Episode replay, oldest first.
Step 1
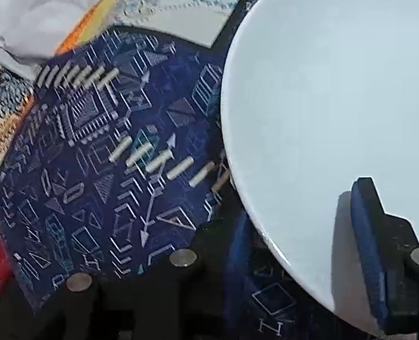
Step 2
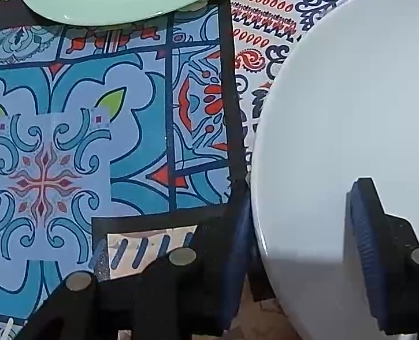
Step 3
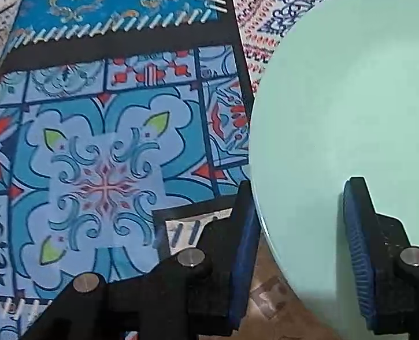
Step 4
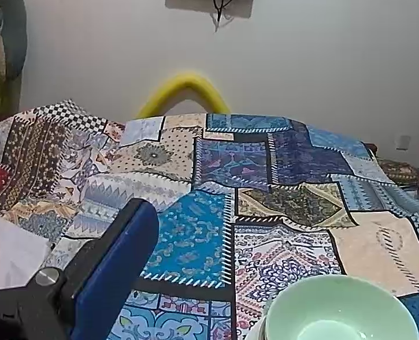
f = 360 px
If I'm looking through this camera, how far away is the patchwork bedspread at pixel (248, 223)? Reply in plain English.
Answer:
Judging by eye, the patchwork bedspread at pixel (248, 223) is 61.4 centimeters from the camera.
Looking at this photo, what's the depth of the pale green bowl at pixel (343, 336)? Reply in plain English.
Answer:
Measured from the camera, the pale green bowl at pixel (343, 336) is 32.7 centimeters away.
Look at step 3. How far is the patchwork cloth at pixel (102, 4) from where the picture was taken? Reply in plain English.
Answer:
The patchwork cloth at pixel (102, 4) is at a depth of 26.6 centimeters.
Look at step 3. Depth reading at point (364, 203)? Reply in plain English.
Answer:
Measured from the camera, point (364, 203) is 9.8 centimeters away.
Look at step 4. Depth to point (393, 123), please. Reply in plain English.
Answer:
The range from the camera to point (393, 123) is 182.2 centimeters.
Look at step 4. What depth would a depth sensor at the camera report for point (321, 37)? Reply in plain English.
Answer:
The depth of point (321, 37) is 159.5 centimeters.
